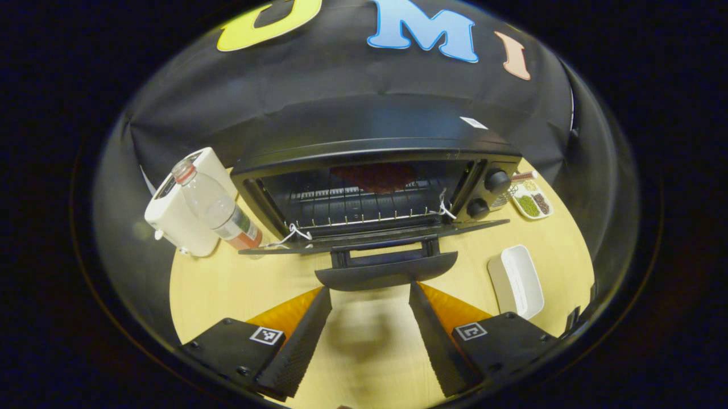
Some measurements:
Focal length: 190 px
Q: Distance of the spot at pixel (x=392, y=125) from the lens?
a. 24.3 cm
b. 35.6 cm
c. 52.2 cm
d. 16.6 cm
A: d
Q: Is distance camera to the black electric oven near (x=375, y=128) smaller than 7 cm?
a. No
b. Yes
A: a
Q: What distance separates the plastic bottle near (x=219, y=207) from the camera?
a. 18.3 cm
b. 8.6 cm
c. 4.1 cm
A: a
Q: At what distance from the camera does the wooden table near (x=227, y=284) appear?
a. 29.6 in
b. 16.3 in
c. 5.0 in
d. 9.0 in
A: d
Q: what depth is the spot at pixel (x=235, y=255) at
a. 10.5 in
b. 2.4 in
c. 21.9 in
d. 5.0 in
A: a
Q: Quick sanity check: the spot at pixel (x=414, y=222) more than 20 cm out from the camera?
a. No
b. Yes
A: b
